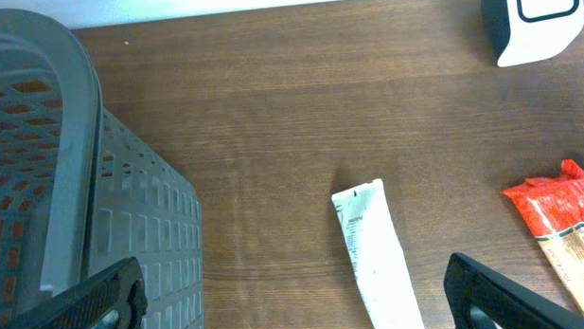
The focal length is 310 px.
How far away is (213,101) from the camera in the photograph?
1.550 ft

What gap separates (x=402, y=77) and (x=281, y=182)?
0.768 feet

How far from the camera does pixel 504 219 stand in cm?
38.1

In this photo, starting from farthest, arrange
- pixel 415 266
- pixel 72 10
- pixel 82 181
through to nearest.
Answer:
pixel 72 10 > pixel 415 266 > pixel 82 181

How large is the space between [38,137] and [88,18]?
0.35 metres

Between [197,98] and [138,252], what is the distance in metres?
0.31

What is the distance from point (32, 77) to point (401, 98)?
0.41 meters

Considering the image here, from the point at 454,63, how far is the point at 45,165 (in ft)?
1.82

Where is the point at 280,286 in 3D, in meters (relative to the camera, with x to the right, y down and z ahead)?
(-0.014, 0.156, 0.392)

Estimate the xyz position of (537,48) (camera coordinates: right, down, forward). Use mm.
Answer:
(328, -155, 401)

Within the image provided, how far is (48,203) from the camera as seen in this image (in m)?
0.42

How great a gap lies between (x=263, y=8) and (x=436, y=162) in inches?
14.36

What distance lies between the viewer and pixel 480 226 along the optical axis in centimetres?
38.2

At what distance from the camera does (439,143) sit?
0.41 m

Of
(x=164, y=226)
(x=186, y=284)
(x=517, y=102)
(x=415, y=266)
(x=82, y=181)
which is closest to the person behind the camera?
(x=82, y=181)

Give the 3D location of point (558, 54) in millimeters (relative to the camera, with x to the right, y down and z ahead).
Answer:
(381, -157, 427)

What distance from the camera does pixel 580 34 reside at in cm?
43.0

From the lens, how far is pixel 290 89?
46.2 cm

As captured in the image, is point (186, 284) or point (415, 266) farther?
point (415, 266)

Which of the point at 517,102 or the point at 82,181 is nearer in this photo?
the point at 82,181

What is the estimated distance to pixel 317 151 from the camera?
433 millimetres

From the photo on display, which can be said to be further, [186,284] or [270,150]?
[270,150]

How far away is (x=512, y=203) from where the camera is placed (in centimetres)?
38.5
